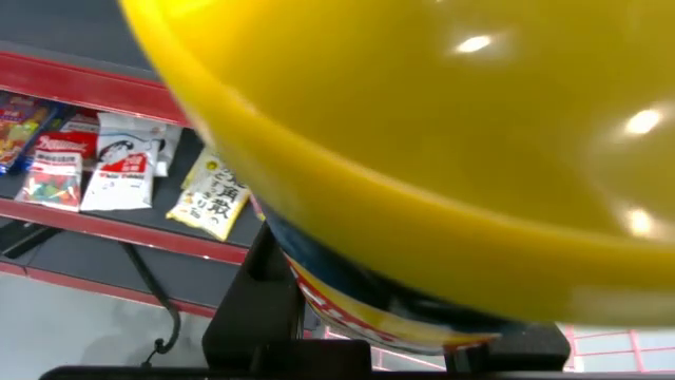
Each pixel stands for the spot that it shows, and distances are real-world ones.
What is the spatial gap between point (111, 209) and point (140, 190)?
6.8 centimetres

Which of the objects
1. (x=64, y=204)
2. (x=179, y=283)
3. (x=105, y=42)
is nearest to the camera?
(x=105, y=42)

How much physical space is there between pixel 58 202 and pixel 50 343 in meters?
0.631

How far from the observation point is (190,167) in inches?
29.82

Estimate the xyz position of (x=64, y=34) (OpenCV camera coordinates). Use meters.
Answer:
(-0.272, -0.159, 0.348)

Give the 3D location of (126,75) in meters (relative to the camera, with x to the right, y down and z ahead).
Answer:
(-0.203, -0.114, 0.336)

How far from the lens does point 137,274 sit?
102.3 cm

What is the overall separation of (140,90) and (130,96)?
0.051 feet

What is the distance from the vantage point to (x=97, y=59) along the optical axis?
33.2cm

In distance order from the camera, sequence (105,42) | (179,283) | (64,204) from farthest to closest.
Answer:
(179,283), (64,204), (105,42)

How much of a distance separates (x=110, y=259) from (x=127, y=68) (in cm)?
90.8

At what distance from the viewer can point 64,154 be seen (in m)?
0.703

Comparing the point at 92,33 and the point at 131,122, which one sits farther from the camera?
the point at 131,122

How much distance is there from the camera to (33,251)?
3.410 feet

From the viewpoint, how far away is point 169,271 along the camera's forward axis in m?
1.023

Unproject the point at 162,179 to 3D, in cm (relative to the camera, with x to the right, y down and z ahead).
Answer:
(-36.6, -2.5, 73.7)

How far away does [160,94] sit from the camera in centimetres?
33.7

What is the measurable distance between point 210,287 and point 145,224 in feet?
1.282

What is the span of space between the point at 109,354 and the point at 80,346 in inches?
3.25

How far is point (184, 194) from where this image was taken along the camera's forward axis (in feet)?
2.296

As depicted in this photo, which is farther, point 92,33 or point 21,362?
point 21,362

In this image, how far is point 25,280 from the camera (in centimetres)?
109.4

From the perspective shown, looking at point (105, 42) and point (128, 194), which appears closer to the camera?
point (105, 42)
